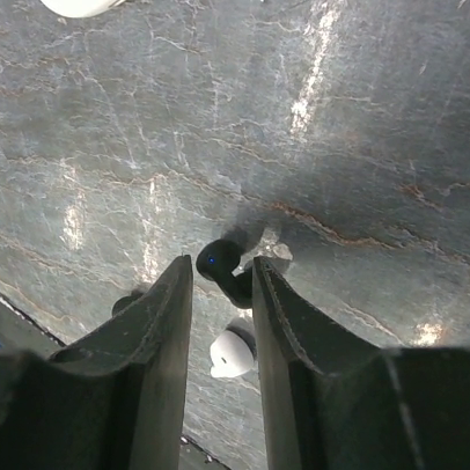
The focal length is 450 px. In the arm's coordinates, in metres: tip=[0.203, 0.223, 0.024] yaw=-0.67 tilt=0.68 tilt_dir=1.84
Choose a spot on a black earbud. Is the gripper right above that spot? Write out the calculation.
Black earbud: pixel (219, 258)
Where the gripper would land: (238, 253)
Gap right in the picture ≈ -0.006 m
Gap up in the picture ≈ -0.002 m
Picture right, in the arm's axes = (cos(yaw), sin(yaw)) = (cos(-0.67), sin(-0.67)) = (0.784, -0.621)
Picture up, in the arm's axes = (-sin(yaw), cos(yaw)) = (0.621, 0.784)
Move = gap right × picture right + gap up × picture up = -0.006 × (0.784, -0.621) + (-0.002) × (0.621, 0.784) = (-0.006, 0.002) m
Target = tip + move = (0.203, 0.223) + (-0.006, 0.002) = (0.197, 0.225) m
Distance to move = √((-0.006)² + 0.002²) = 0.006 m
Lined up (within 0.02 m)? 0.006 < 0.02, so yes
